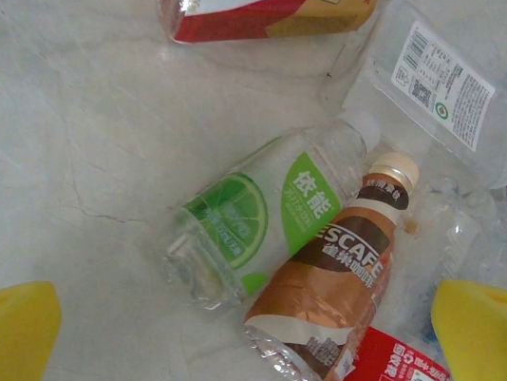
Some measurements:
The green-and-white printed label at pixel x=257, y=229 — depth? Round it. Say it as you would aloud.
Nineteen centimetres.
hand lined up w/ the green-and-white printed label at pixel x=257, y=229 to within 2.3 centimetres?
No.
